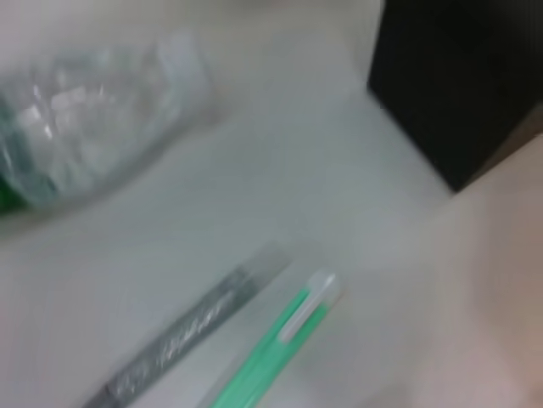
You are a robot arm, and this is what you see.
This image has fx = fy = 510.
**Question:** What's the distance from my viewpoint to the pen holder at pixel 458,76? Answer in a sentence.
**Answer:** I'd estimate 7.4 inches.

**Question:** How far is the glue stick at pixel 182,336 from where the picture was taken? Answer in a sentence.
**Answer:** I'd estimate 9.3 inches.

**Question:** Let me know the depth of pixel 450,128. Tell me briefly.
**Answer:** Close to 8.5 inches.

**Question:** Say the depth of the art knife at pixel 280,348. Tell me briefly.
**Answer:** 9.1 inches.

**Question:** Between pixel 490,70 and pixel 59,203, how much farther out is the latter? Tell me briefly.
**Answer:** Something like 3.5 inches.

**Question:** Pixel 484,132 or pixel 462,317: which one is nearer the camera? Answer in a sentence.
**Answer:** The nearer one is pixel 484,132.

**Question:** How far does the camera sit from pixel 337,195? Tell me briefly.
**Answer:** 9.8 inches from the camera.

